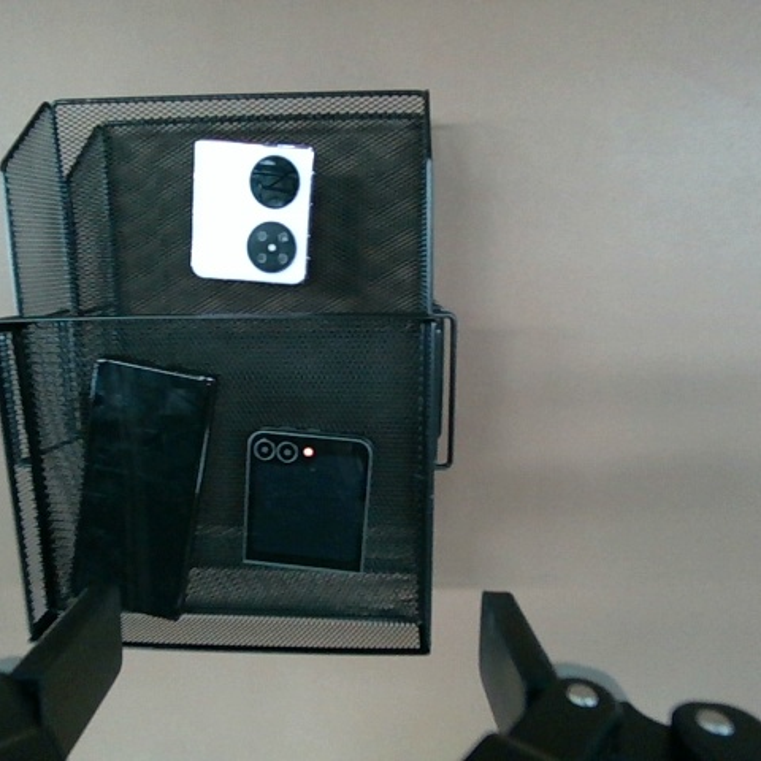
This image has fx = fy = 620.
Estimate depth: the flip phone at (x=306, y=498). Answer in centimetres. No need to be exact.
36
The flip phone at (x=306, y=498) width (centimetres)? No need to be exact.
7
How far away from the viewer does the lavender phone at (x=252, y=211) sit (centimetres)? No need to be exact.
38
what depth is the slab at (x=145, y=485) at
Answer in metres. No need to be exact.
0.37
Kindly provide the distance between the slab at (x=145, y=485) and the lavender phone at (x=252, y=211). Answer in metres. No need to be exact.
0.18
